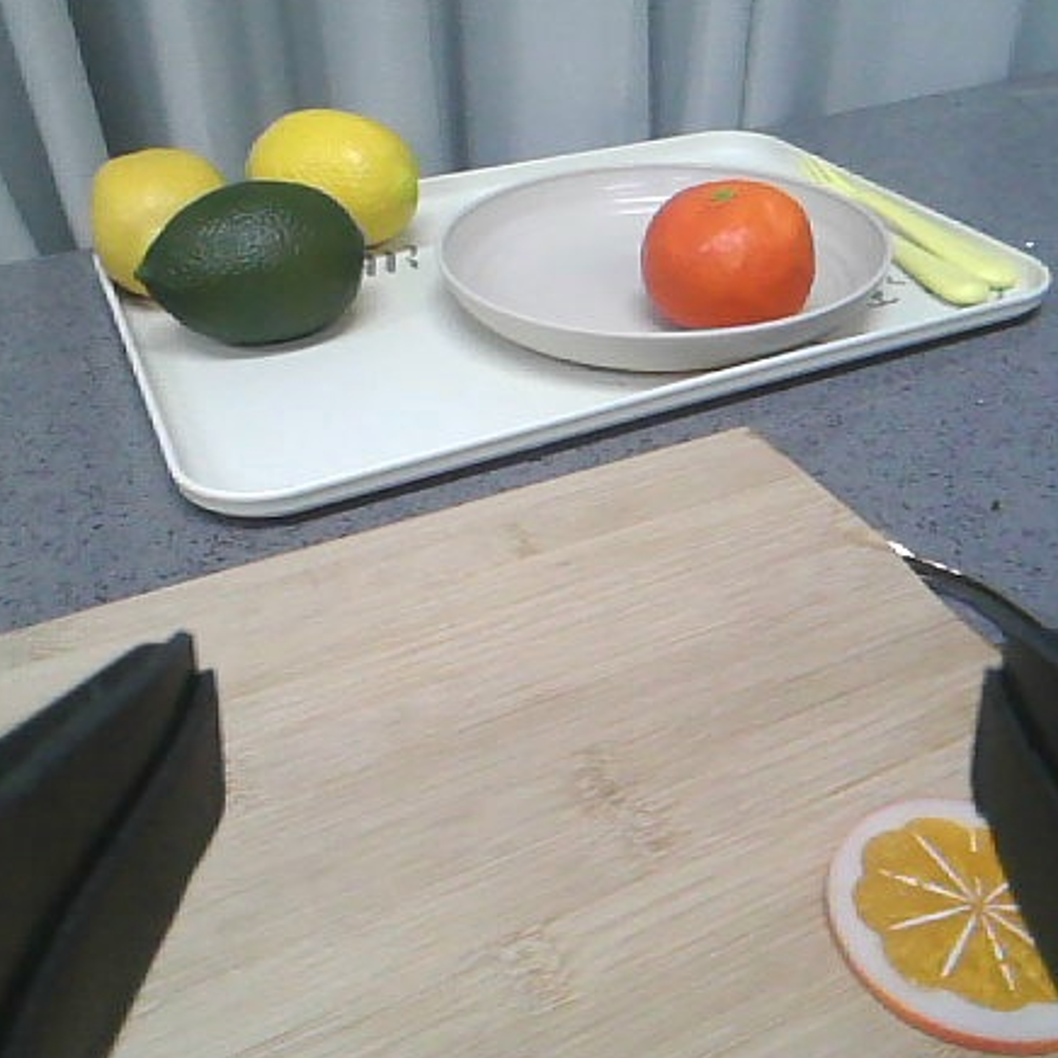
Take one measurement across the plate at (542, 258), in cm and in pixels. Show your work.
True span ≈ 19.2 cm
Opposite edges: (442, 268), (886, 268)
Span in the image = 886 − 442 = 444 px
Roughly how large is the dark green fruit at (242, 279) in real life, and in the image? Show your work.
True span ≈ 7.5 cm
Opposite edges: (193, 329), (327, 195)
Span in the image = √((327 − 193)² + (329 − 195)²) = 190 px
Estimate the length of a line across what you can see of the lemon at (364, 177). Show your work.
True span ≈ 7.7 cm
Opposite edges: (270, 124), (416, 206)
Span in the image = √((416 − 270)² + (206 − 124)²) = 167 px
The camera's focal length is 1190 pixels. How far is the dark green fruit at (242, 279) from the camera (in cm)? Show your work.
Distance from the camera = focal length × true span / span in the image = 1190 × 7.5 / 190 = 47.0 cm
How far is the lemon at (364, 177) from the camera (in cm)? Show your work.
Distance from the camera = focal length × true span / span in the image = 1190 × 7.7 / 167 = 54.9 cm
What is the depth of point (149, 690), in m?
0.09
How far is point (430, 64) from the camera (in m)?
0.65
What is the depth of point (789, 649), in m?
0.32
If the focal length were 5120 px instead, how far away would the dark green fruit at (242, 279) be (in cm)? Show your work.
Distance from the camera = focal length × true span / span in the image = 5120 × 7.5 / 190 = 202.1 cm
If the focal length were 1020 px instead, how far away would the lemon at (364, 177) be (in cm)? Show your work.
Distance from the camera = focal length × true span / span in the image = 1020 × 7.7 / 167 = 47.0 cm
